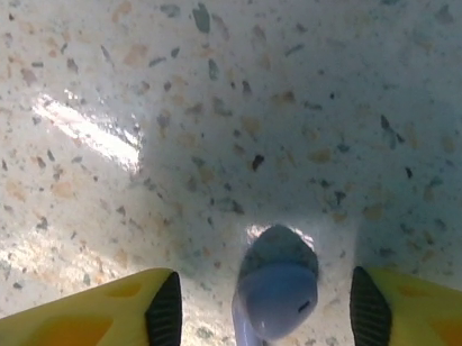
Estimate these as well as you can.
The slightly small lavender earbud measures 0.6 in across.
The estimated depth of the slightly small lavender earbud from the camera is 3.5 in.
